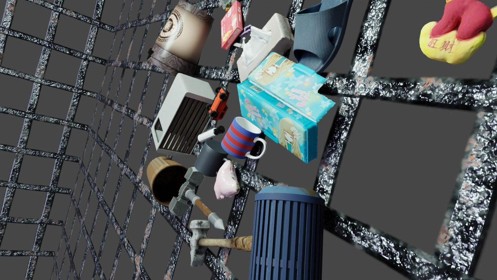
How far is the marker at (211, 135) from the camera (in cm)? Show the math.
Opposite edges: (197, 139), (224, 128)
True span across the view: about 8.6 cm
Span in pixels = sqrt((224 - 197)^2 + (139 - 128)^2) = 29 px
Focal length: about 360 px
Distance from the camera = focal length * true span / span in pixels = 360 * 8.6 / 29 = 106.8 cm
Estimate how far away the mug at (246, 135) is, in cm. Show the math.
Opposite edges: (227, 131), (265, 151)
True span across the view: about 10.5 cm
Span in pixels = sqrt((265 - 227)^2 + (151 - 131)^2) = 43 px
Distance from the camera = focal length * true span / span in pixels = 360 * 10.5 / 43 = 87.9 cm
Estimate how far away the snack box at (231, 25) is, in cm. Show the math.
Opposite edges: (236, 1), (225, 49)
True span across the view: about 15.1 cm
Span in pixels = sqrt((236 - 225)^2 + (49 - 1)^2) = 49 px
Distance from the camera = focal length * true span / span in pixels = 360 * 15.1 / 49 = 110.9 cm
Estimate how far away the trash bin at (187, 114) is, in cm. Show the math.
Opposite edges: (201, 80), (165, 154)
True span across the view: about 26.0 cm
Span in pixels = sqrt((201 - 165)^2 + (154 - 80)^2) = 82 px
Distance from the camera = focal length * true span / span in pixels = 360 * 26.0 / 82 = 114.1 cm
